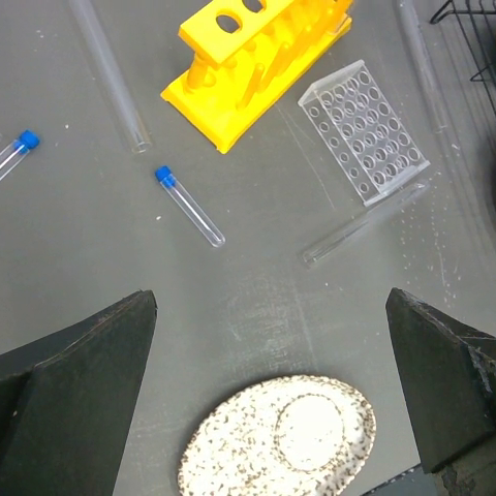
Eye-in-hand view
Suppose the image is mirrored across its vertical midline. Is the thin tube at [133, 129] then right or left of centre? Format: JSON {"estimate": "right"}
If this image were displayed normally, would the thin tube show up on the right or left half? Format: JSON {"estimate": "left"}
